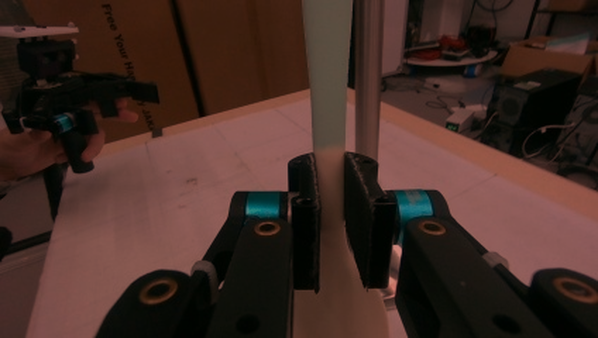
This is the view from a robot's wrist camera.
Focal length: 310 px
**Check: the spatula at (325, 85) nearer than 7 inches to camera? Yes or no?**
yes

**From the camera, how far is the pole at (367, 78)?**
approximately 8.5 inches

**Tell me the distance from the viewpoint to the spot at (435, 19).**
approximately 105.2 inches

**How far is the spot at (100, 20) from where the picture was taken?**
approximately 61.6 inches

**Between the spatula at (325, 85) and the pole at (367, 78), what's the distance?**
approximately 5.4 inches

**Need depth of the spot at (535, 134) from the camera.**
approximately 56.4 inches

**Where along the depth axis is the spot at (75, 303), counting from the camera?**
approximately 11.0 inches

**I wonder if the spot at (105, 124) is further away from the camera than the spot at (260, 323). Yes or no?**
yes

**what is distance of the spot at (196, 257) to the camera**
approximately 12.3 inches

